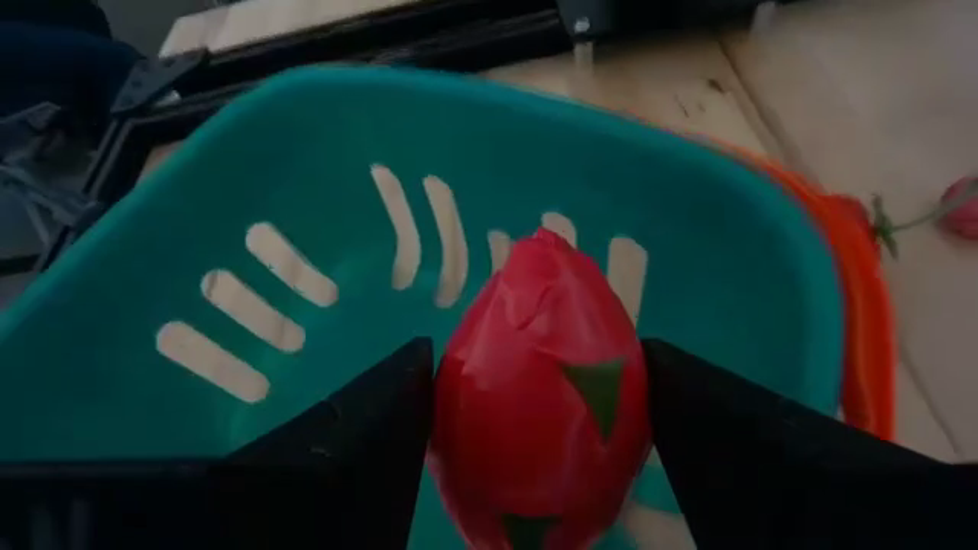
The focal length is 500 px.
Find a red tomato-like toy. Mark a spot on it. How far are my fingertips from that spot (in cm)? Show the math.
Where the fingertips would meet: pixel (538, 366), depth ≈ 11.0 cm
Red tomato-like toy: pixel (541, 436), depth ≈ 8.7 cm
Forward = object depth − fingertip depth = 8.7 − 11.0 = -2.3 cm
Right of the fingertips ≈ -0.2 cm
Down from the fingertips ≈ 0.8 cm
Distance = √(forward² + right² + down²) = √((-2.3)² + (-0.2)² + 0.8²) = 2.4 cm
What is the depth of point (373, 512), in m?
0.068
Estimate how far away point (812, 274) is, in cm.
10.8
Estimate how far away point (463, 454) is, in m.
0.092
